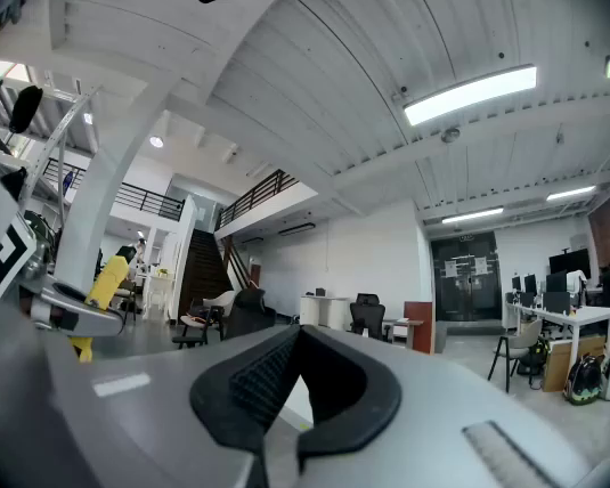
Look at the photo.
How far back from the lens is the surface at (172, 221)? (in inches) Roughly 215.8in from the viewpoint.
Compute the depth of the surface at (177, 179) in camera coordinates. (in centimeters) It's about 617.6cm away.
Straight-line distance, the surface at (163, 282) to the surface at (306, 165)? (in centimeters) Roughly 301.1cm in a straight line.
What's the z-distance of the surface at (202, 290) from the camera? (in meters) About 3.791m from the camera.
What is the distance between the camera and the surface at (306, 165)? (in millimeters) Looks like 2162mm.
